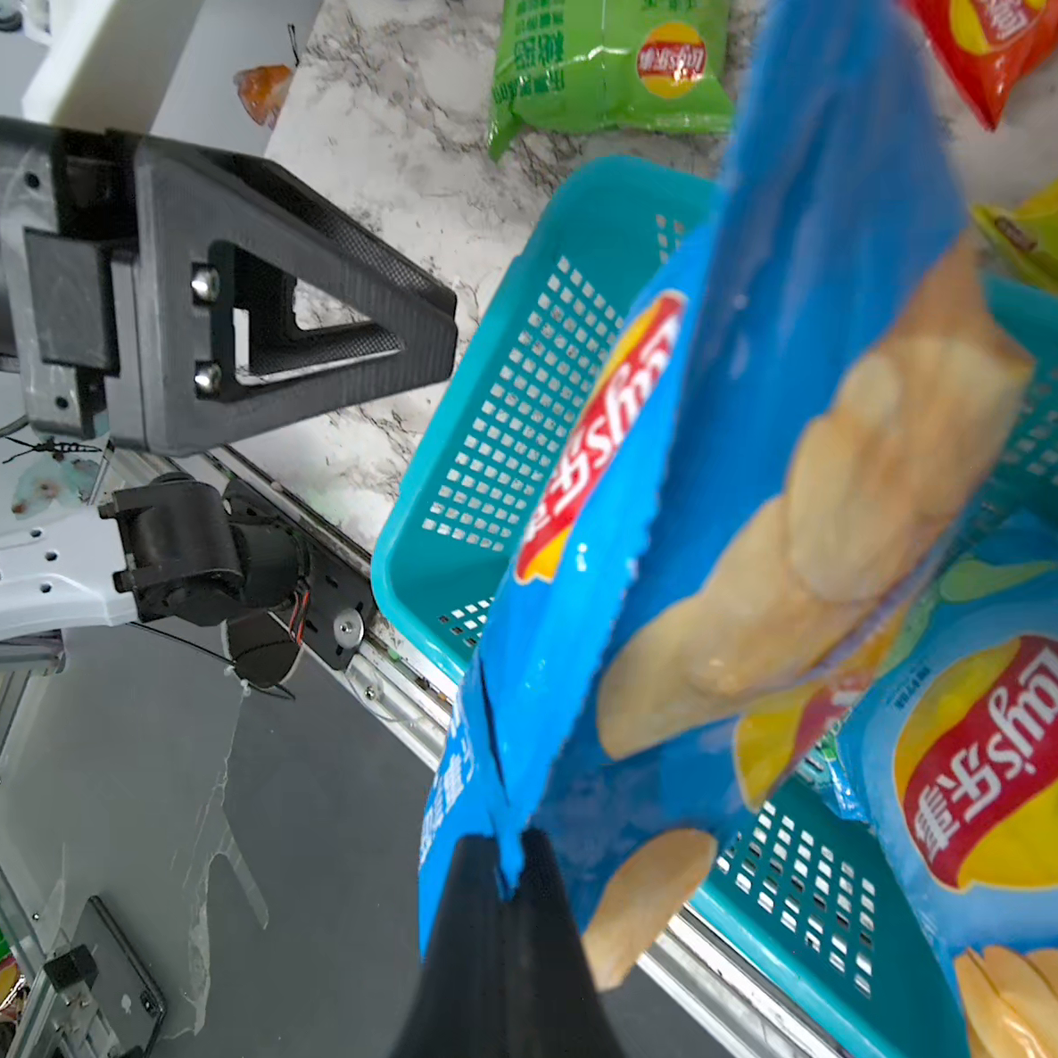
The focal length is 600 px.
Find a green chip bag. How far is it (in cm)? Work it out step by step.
Location: (597, 64)
Opposite edges: (494, 79), (719, 79)
Size in the image = 719 − 494 = 225 px
Real size ≈ 13.7 cm
Depth = focal length × real size ÷ size in the image = 600 × 13.7 ÷ 225 = 36.5 cm
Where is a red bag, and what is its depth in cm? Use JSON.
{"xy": [995, 38], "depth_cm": 28.1}
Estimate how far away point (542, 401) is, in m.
0.37
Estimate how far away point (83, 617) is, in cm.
35.7
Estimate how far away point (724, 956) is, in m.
0.35
